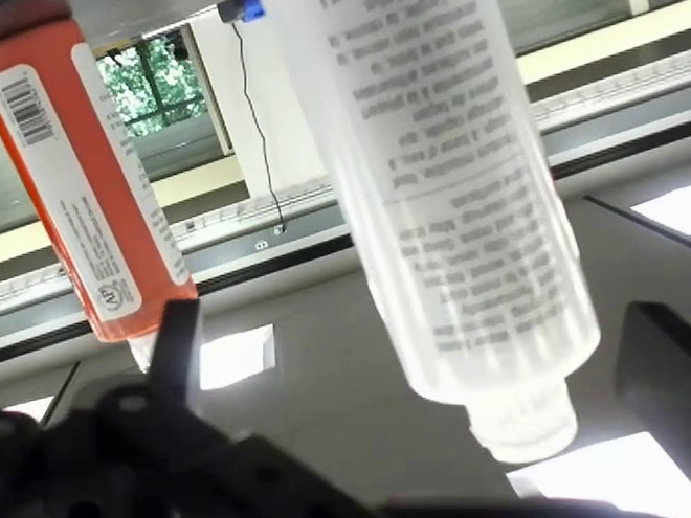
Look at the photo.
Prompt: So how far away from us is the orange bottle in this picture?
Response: around 30.9 cm

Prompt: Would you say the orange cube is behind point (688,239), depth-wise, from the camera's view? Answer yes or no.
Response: I can't find the orange cube in this picture.

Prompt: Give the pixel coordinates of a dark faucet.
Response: I can't find the dark faucet in this picture.

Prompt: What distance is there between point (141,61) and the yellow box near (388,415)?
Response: There isn't a yellow box in this view.

